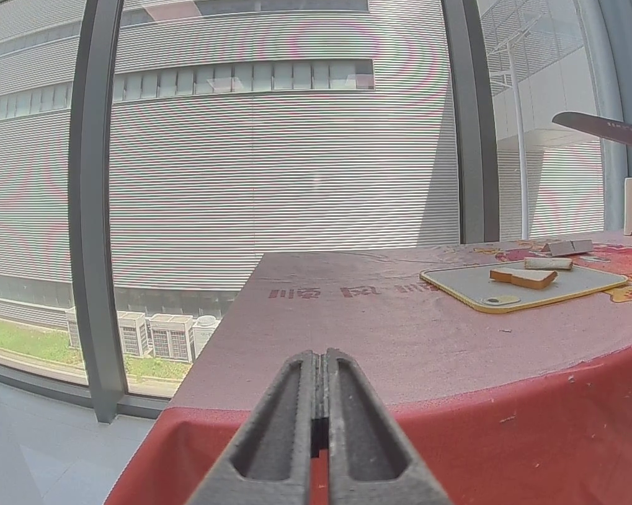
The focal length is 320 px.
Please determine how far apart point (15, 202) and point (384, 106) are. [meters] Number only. 1.711
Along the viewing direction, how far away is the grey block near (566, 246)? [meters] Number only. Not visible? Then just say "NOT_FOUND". 0.540
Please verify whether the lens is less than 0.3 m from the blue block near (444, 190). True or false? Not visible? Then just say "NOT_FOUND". NOT_FOUND
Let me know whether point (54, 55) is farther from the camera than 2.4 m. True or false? False.
